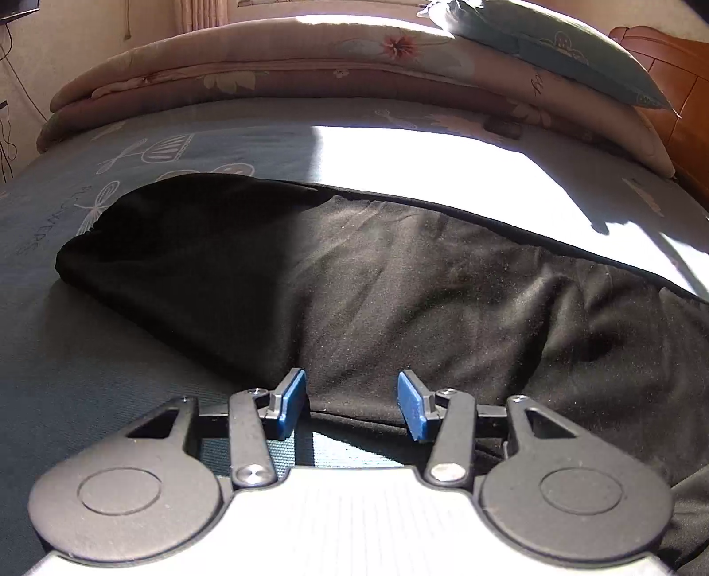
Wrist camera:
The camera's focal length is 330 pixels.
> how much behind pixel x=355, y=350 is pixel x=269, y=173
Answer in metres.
Around 0.153 m.
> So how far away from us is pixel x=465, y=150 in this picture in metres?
Around 0.414 m.
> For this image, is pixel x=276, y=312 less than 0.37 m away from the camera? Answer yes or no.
Yes.
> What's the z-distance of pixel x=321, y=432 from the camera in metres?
Around 0.145 m.
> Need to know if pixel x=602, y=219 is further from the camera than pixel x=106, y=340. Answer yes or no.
Yes.
